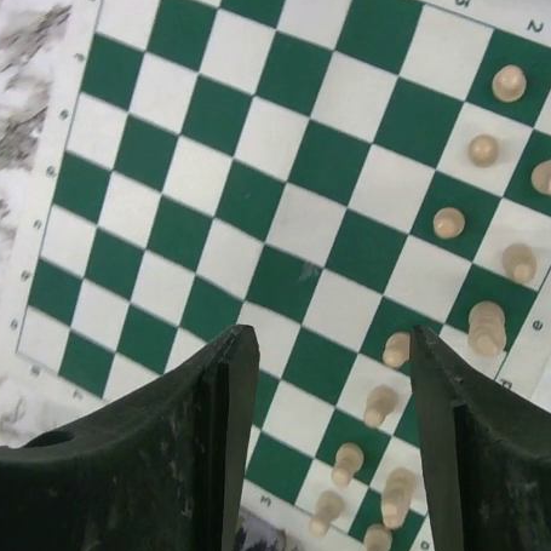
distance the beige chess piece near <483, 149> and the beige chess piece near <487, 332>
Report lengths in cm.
9.0
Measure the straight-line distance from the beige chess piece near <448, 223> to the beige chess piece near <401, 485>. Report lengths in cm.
14.8
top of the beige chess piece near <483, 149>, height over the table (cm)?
2.6
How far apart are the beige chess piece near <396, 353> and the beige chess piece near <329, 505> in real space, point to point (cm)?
10.8
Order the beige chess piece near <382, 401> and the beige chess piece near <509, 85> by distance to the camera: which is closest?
beige chess piece near <509, 85>
